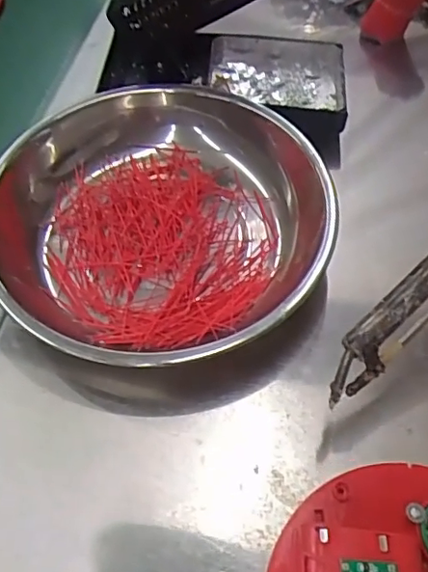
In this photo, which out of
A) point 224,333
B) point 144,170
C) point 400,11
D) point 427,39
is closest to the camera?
point 224,333

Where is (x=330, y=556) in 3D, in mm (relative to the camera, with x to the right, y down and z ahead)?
(46, 107, 224)

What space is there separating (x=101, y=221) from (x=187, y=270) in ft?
0.202

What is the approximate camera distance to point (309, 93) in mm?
389

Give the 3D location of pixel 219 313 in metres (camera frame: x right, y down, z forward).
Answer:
(0.003, 0.014, 0.302)

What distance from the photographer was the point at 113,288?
0.311 m

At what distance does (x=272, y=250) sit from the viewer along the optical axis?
0.328m

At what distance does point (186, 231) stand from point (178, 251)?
0.049 feet

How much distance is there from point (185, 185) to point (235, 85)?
96 millimetres

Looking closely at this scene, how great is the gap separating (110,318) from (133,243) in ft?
0.158

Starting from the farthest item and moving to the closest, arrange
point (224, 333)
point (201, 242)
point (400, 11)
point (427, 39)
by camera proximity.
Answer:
point (427, 39), point (400, 11), point (201, 242), point (224, 333)

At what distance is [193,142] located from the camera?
35.5 cm

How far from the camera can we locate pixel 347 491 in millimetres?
252

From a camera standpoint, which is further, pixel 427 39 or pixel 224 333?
pixel 427 39

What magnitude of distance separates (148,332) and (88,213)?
3.58 inches

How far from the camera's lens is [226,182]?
1.172ft

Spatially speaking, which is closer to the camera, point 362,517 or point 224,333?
point 362,517

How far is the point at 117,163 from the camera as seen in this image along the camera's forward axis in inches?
14.26

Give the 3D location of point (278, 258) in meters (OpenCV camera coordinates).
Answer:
(0.037, -0.016, 0.323)

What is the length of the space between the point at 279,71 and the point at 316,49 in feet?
0.102

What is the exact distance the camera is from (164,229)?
0.325 metres

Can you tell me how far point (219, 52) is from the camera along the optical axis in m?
0.404

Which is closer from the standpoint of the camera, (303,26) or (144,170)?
(144,170)
